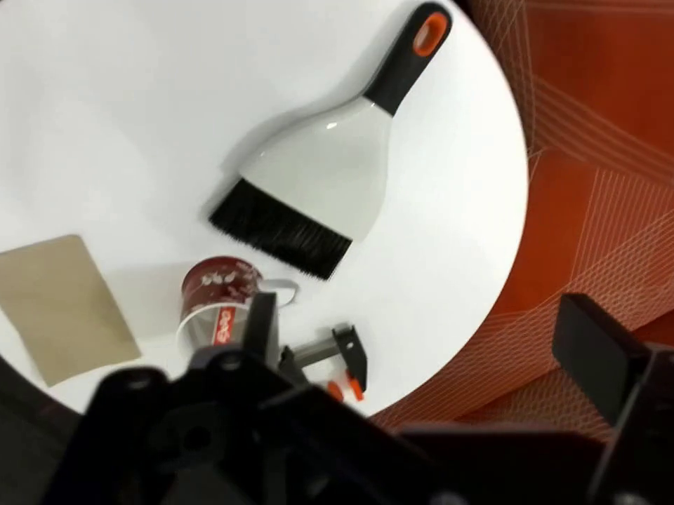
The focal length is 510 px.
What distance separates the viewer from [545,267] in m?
0.987

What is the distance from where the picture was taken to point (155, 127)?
0.459 m

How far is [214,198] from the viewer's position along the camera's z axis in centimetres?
50.4

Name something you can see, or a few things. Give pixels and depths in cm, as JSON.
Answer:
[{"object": "cup", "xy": [220, 280], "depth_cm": 49.3}, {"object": "marker", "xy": [223, 325], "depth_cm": 52.4}]

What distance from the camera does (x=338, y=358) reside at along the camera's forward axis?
25.16 inches

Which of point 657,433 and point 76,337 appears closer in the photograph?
point 657,433

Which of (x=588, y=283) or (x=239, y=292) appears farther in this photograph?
(x=588, y=283)

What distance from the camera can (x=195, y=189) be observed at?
0.495 m

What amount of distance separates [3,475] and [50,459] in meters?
0.148

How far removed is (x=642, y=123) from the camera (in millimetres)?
878

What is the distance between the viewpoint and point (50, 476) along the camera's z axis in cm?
163.8

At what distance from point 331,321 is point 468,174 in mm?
228

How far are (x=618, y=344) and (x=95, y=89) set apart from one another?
44.1cm

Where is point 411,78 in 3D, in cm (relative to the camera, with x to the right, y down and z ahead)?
(6.7, -15.8, 47.0)

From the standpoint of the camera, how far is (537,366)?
1.134 m

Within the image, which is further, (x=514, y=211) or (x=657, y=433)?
(x=514, y=211)

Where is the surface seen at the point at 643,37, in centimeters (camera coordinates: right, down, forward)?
(47.0, -33.1, 81.1)

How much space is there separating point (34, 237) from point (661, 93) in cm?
93.1
